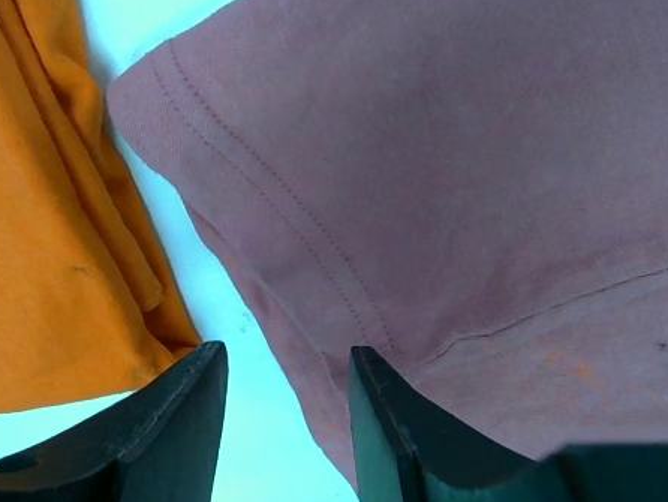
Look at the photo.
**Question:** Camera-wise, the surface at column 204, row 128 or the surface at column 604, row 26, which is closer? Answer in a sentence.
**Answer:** That's the surface at column 604, row 26.

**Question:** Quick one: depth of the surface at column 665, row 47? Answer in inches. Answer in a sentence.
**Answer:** The depth is 5.4 inches.

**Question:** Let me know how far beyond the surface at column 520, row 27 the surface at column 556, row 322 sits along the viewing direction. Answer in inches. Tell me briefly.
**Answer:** Something like 1.2 inches.

